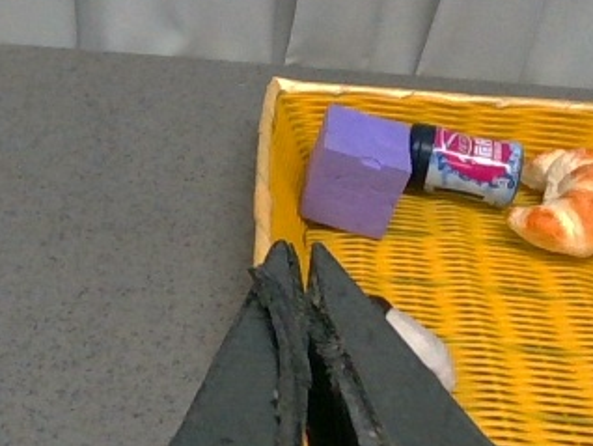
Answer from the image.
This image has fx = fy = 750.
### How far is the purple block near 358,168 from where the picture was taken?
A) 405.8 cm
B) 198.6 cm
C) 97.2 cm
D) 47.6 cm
D

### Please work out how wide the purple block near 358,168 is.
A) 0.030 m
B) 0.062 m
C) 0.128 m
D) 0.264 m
B

